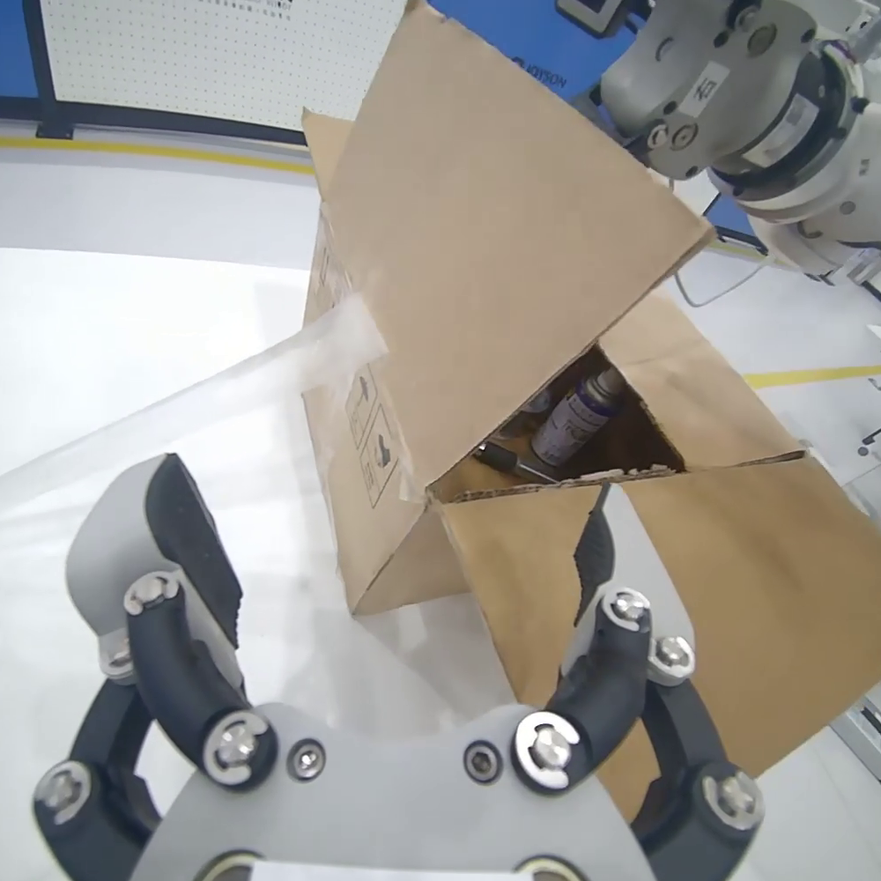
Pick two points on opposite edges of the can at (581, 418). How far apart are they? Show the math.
True span ≈ 4.0 cm
Endpoints: (563, 399), (595, 432)
Span in the image = √((595 − 563)² + (432 − 399)²) = 46 px
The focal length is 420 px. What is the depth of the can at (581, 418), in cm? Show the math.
Depth = focal length × true span / span in the image = 420 × 4.0 / 46 = 36.5 cm
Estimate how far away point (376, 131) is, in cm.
21.5
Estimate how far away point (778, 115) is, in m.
0.149
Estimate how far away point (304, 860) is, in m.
0.051
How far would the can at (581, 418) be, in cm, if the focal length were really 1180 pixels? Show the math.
Depth = focal length × true span / span in the image = 1180 × 4.0 / 46 = 102.6 cm
